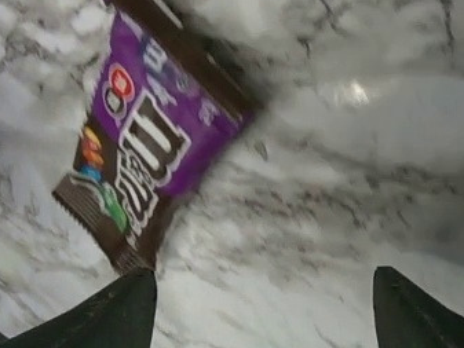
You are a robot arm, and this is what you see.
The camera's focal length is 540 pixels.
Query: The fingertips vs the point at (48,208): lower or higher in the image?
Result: lower
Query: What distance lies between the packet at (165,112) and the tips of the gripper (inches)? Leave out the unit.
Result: 2.5
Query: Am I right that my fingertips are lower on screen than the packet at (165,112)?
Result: yes
